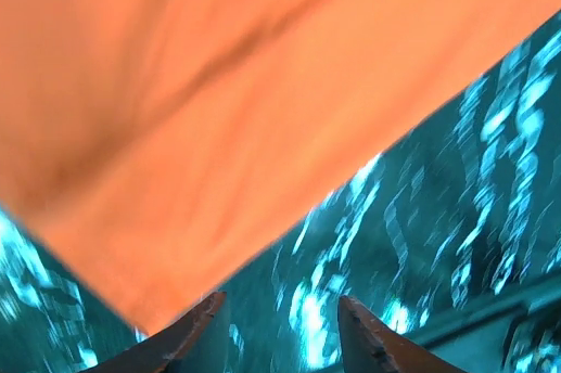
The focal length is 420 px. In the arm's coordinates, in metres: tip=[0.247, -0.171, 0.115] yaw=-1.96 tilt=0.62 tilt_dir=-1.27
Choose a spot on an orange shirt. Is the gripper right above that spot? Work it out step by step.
Orange shirt: at (213, 94)
Spot straight below the gripper: (190, 203)
Offset right in the picture: about 0.018 m
Offset up in the picture: about 0.056 m
Picture right, in the arm's axes = (cos(yaw), sin(yaw)) = (cos(-1.96), sin(-1.96)) = (-0.379, -0.925)
Picture up, in the arm's axes = (-sin(yaw), cos(yaw)) = (0.925, -0.379)
Move = offset right * picture right + offset up * picture up = 0.018 * (-0.379, -0.925) + 0.056 * (0.925, -0.379) = (0.045, -0.038) m
New position = tip + move = (0.247, -0.171) + (0.045, -0.038) = (0.292, -0.209) m
Distance to move = sqrt(0.045^2 + (-0.038)^2) = 0.059 m
Lined up (within 0.02 m)? 0.059 >= 0.02, so no
